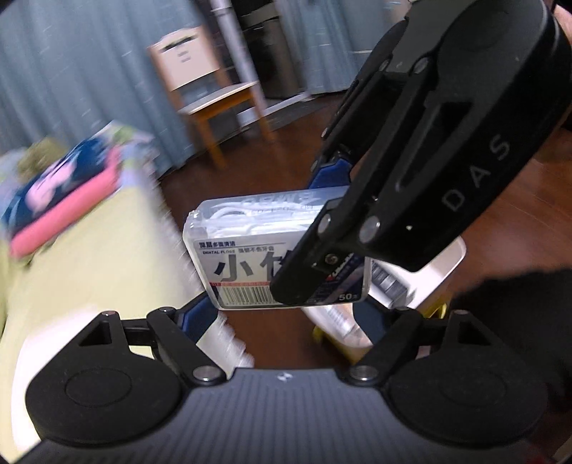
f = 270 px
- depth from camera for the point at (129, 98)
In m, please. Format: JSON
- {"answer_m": 1.34}
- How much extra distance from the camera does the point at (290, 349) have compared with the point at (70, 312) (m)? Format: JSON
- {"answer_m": 0.32}
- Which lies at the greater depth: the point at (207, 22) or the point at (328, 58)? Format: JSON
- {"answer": "point at (328, 58)"}
